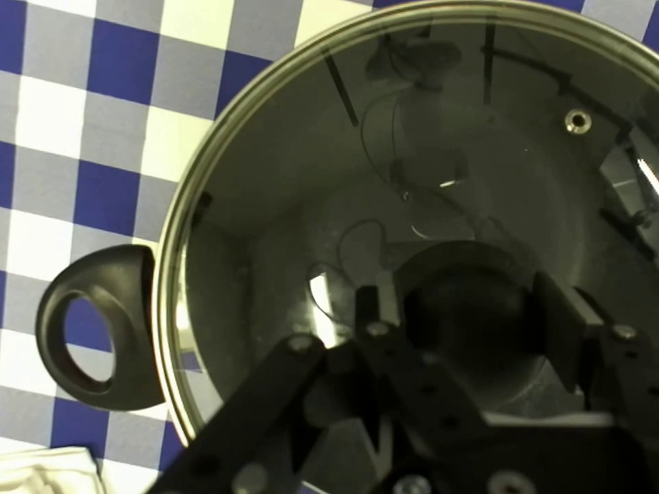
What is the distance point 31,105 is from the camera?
13.05 inches

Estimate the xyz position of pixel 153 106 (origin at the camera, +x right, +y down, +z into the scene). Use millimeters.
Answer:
(-108, -87, 323)

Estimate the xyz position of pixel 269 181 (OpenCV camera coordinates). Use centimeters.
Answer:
(-2.5, -2.8, 21.5)

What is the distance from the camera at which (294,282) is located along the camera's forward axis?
8.50 inches

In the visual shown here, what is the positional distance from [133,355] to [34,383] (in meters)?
0.181

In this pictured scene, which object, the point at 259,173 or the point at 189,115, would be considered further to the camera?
the point at 189,115

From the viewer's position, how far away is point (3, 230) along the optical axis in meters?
0.352

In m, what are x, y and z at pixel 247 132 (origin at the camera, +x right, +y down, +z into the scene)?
(-0.034, -0.048, 0.213)

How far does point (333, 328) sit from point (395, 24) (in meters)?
0.126

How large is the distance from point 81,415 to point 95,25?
0.264 m

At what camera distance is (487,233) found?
199mm

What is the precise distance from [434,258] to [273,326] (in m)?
0.085

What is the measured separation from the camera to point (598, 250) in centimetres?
19.1

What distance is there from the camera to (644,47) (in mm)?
179

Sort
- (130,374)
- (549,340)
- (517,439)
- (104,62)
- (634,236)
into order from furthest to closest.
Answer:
(104,62) → (130,374) → (634,236) → (549,340) → (517,439)

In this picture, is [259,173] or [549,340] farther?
[259,173]

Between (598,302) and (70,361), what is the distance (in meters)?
0.237

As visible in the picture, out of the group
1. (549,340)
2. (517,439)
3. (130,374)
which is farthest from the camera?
(130,374)

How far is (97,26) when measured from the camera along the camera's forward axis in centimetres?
31.6

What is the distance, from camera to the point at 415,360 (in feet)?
0.361

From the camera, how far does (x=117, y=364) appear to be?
246 millimetres

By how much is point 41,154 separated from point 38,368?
5.93 inches

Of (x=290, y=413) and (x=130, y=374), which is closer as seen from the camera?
(x=290, y=413)
